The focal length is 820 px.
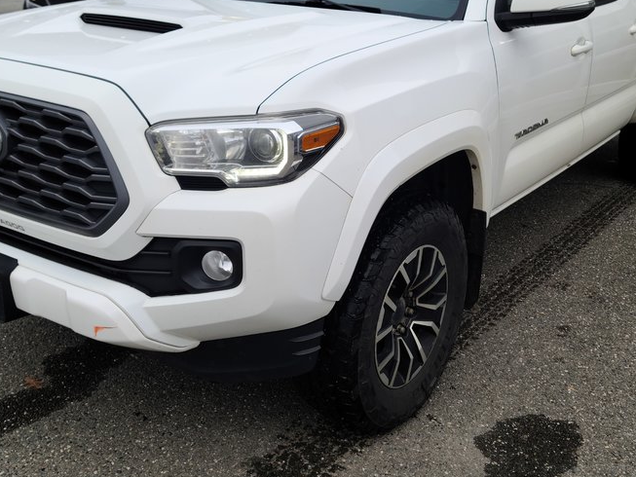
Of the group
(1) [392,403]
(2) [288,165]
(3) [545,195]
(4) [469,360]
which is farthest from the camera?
(3) [545,195]

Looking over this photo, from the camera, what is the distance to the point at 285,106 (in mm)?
2239

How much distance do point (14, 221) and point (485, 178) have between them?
1670 mm

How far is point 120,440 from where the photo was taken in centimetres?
281

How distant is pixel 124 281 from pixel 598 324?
235 centimetres

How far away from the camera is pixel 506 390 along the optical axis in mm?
3188

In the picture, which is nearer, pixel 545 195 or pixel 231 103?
pixel 231 103

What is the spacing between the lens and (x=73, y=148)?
2.28 meters

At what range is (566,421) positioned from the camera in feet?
9.83

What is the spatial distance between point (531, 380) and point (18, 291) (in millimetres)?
1969

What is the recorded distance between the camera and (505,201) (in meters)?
3.53

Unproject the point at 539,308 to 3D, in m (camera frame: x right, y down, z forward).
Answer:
(1.06, 0.33, 3.92)

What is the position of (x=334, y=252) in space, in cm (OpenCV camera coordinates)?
(5, 4, 232)

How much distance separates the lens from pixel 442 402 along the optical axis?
310 cm

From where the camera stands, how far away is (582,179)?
610 cm

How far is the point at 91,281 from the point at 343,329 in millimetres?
757

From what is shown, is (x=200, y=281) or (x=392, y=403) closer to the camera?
(x=200, y=281)

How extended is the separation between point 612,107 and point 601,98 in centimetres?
22

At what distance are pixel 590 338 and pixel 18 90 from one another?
259 centimetres

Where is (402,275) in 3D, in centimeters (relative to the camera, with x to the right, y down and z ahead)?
(28, 12, 271)

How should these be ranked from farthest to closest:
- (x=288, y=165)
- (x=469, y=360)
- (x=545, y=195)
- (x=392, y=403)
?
(x=545, y=195)
(x=469, y=360)
(x=392, y=403)
(x=288, y=165)

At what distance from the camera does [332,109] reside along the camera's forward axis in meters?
2.32

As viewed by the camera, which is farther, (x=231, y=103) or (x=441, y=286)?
(x=441, y=286)
